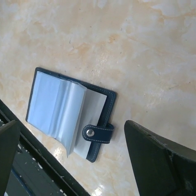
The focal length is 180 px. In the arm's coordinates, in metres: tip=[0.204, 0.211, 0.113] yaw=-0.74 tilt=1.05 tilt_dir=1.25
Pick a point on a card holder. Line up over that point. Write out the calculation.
Card holder: at (66, 112)
Where the gripper would land: (116, 117)
Gap right in the image ≈ -0.071 m
Gap up in the image ≈ 0.006 m
Image right, in the arm's axes = (cos(yaw), sin(yaw)) = (cos(-0.74), sin(-0.74)) = (0.738, -0.674)
Image up, in the arm's axes = (-sin(yaw), cos(yaw)) = (0.674, 0.738)
Move = gap right * image right + gap up * image up = -0.071 * (0.738, -0.674) + 0.006 * (0.674, 0.738) = (-0.048, 0.052) m
New position = tip + move = (0.204, 0.211) + (-0.048, 0.052) = (0.156, 0.263) m
Distance to move = sqrt((-0.048)^2 + 0.052^2) = 0.071 m
Already lined up (within 0.02 m)? 0.071 >= 0.02, so no
